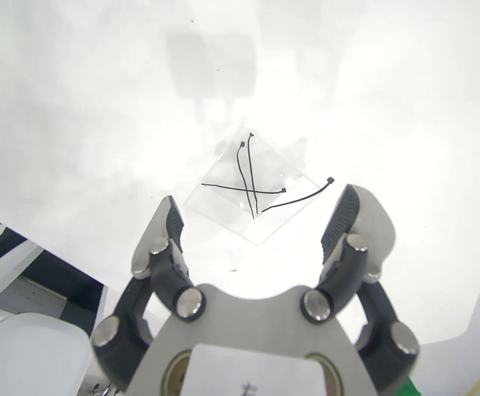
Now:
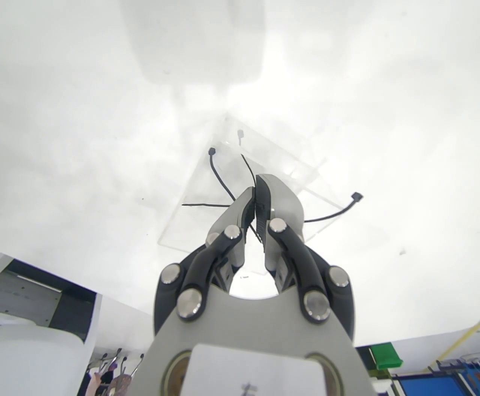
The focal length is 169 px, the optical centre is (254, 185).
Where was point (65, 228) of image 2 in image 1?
[91, 221]
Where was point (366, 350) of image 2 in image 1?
hidden
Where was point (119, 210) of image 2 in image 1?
[134, 205]
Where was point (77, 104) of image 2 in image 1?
[116, 130]
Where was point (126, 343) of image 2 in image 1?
hidden
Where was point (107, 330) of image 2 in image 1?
hidden
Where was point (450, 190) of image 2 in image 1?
[388, 189]
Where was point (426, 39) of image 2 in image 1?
[336, 88]
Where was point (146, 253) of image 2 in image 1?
hidden
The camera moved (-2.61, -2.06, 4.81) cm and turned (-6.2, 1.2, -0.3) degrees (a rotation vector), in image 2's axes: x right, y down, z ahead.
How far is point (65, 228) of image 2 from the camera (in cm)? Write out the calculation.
In image 1: (91, 221)
Lens distortion: small
Corrected for the turn = (91, 221) rotated by (6.2, -1.2, 0.3) degrees = (87, 202)
Disparity in y = 202 - 228 = -26 px
Pixels from centre = 202 - 185 = 17 px
Depth = (focal length * move down - pixels from centre * move ahead) / disparity = (169 * (-2.06) - 17 * 4.81) / (-26) = (-348.14 - 81.77) / (-26) = -429.91 / (-26) = 16.5 cm
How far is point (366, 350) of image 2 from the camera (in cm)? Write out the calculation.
In image 1: hidden, so can't triangulate
Depth by eye: about 180.1 cm
